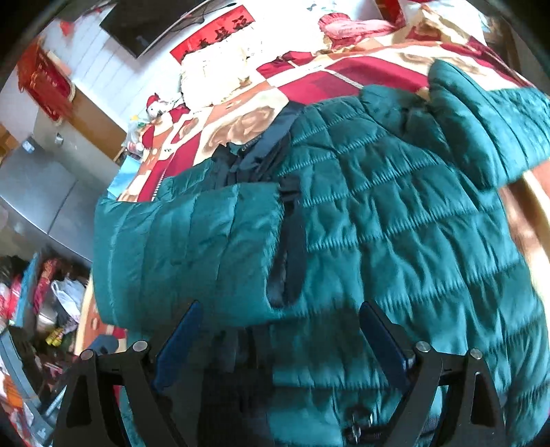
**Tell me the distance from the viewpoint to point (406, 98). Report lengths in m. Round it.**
0.17 m

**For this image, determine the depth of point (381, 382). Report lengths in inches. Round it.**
3 in

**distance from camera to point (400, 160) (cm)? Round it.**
14 cm

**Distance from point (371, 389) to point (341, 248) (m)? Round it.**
0.10 m

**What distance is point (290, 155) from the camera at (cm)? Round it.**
22 cm

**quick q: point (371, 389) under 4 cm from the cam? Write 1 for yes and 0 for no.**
0

